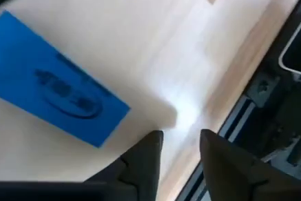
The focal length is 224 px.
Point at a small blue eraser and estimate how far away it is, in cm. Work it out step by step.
Pixel: (42, 88)
Edges: (24, 110), (65, 58)
Apparent size = √((65 - 24)² + (110 - 58)²) = 66 px
Actual size ≈ 1.8 cm
Distance = focal length × actual size / apparent size = 224 × 1.8 / 66 = 6.1 cm
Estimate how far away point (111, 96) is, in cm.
7.3
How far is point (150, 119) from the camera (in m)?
0.089
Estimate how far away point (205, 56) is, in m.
0.091
